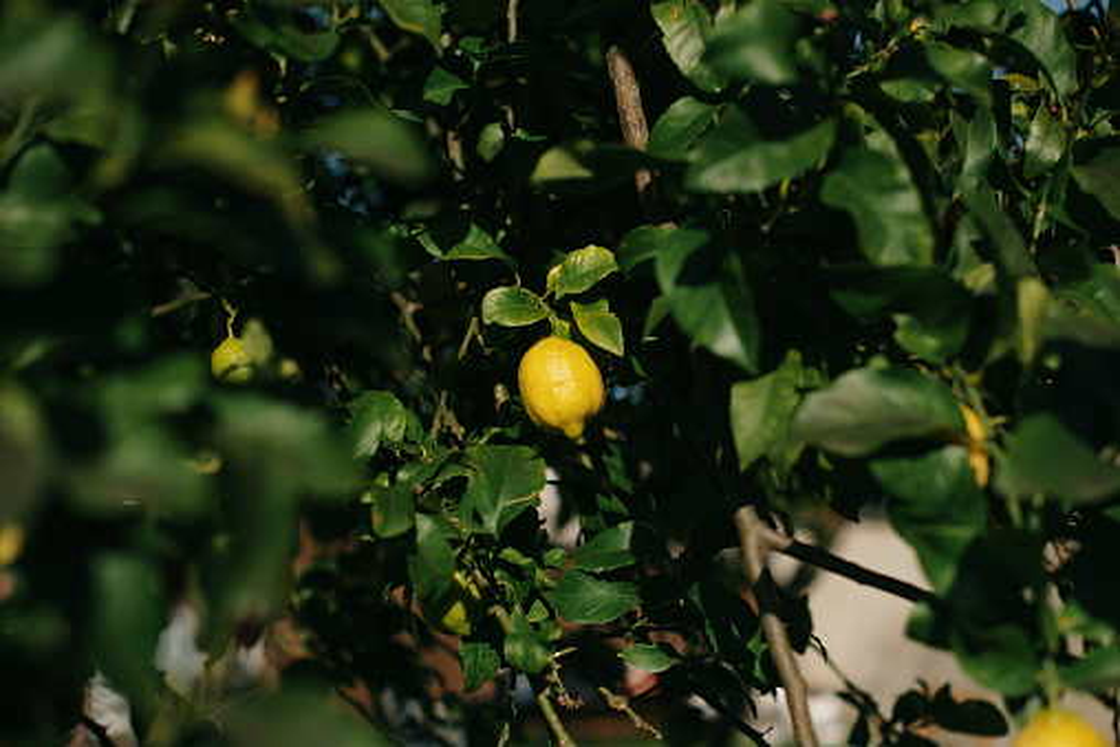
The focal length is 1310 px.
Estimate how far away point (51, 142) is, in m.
0.82
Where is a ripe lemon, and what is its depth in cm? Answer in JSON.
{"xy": [561, 386], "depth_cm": 115.5}
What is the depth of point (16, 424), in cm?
68.2
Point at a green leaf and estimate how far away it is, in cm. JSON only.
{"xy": [874, 410], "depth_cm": 84.3}
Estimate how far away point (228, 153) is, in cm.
71.1
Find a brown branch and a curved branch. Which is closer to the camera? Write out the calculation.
Brown branch: at (631, 120), depth ~ 114.5 cm
Curved branch: at (841, 565), depth ~ 96.7 cm
Comparison: 96.7 < 114.5
Closer: curved branch
